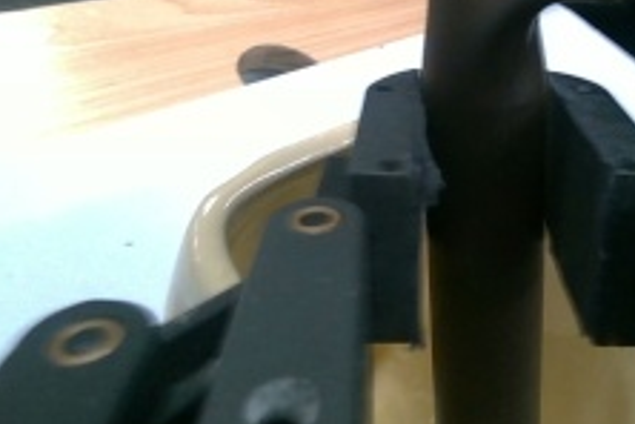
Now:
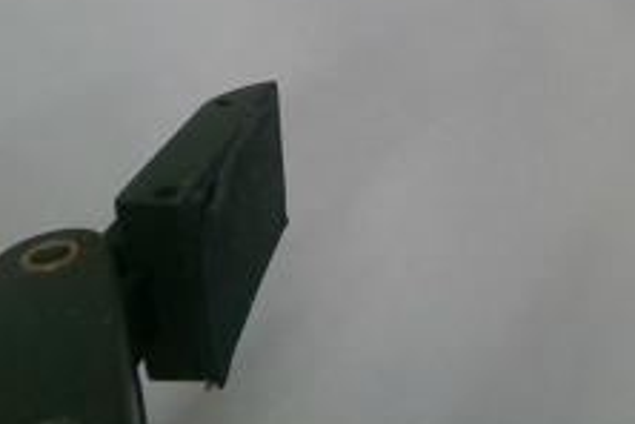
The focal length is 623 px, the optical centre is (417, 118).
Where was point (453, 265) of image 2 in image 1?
out of view
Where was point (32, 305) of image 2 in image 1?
on the gripper
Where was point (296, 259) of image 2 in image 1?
out of view
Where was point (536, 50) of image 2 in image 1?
out of view
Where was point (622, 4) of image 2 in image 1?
out of view
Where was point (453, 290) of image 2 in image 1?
out of view
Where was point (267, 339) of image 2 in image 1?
out of view
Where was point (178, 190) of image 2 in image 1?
on the gripper
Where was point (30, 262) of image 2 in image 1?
on the gripper
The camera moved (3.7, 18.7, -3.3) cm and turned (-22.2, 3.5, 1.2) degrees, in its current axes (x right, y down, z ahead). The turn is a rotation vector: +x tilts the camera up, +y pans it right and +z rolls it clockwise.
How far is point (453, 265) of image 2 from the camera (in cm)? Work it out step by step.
In image 1: out of view, so can't triangulate
Depth by eye ≈ 17.1 cm
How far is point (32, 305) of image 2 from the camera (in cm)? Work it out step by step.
In image 1: it moves with the camera, so can't triangulate
Depth by eye ≈ 6.0 cm
